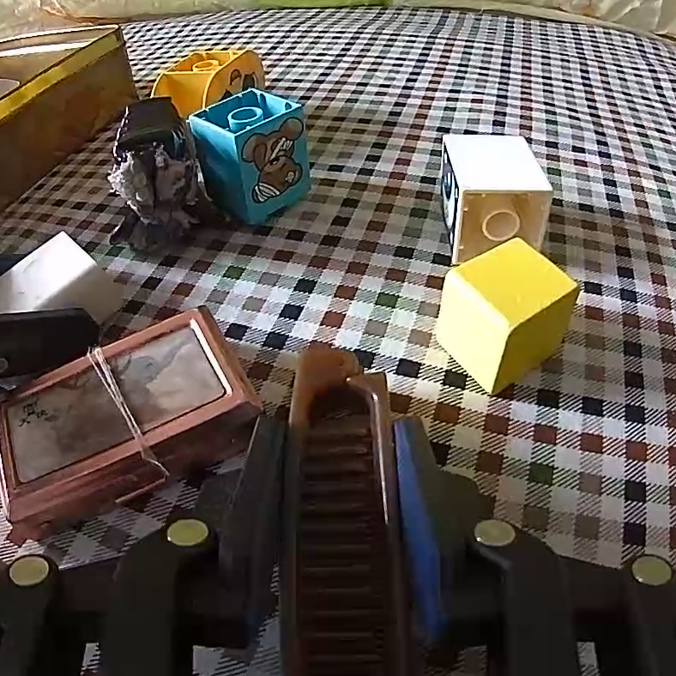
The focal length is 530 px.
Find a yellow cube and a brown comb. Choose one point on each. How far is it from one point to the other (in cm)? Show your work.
Yellow cube: pixel (507, 306), depth ≈ 12.5 cm
Brown comb: pixel (350, 663), depth ≈ 7.8 cm
Difference across the image ≈ 7.4 cm
Depth difference = 12.5 - 7.8 = 4.7 cm
Straight-line distance = √(difference across the image² + depth difference²) = √(7.4² + 4.7²) = 8.8 cm
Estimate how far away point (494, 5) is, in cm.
39.0
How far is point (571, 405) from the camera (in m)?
0.135
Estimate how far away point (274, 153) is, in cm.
18.5
